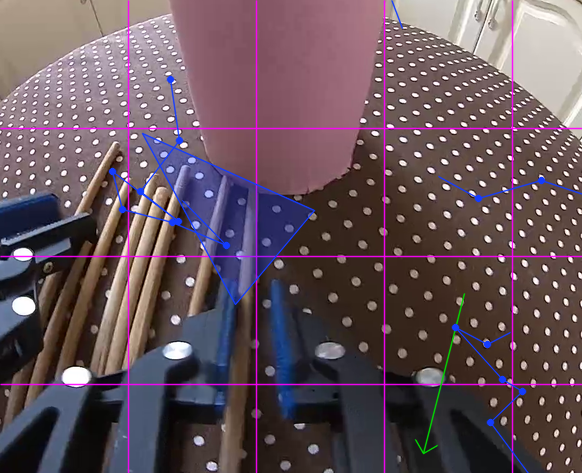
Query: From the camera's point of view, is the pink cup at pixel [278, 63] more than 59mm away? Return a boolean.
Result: True
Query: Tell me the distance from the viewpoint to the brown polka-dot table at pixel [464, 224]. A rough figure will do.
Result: 152mm
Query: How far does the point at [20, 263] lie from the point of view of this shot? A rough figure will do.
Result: 85mm
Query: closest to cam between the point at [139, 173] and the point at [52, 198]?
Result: The point at [52, 198]
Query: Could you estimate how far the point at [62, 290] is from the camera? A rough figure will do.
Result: 124mm
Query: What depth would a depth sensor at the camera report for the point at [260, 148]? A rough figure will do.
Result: 127mm
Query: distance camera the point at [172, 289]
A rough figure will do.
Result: 132mm
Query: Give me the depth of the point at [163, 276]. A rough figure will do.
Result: 135mm
